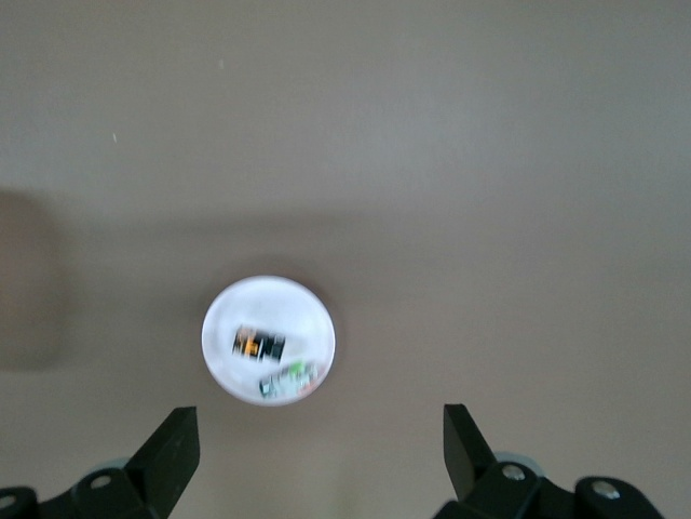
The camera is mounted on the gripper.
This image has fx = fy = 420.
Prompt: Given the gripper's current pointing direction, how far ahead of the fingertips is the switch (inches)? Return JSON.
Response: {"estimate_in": 15.4}

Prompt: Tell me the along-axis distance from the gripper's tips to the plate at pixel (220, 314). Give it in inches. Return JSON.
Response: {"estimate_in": 16.3}

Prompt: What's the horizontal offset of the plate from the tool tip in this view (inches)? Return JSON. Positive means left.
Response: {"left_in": 6.4}

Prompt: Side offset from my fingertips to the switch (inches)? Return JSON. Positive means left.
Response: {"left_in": 4.2}

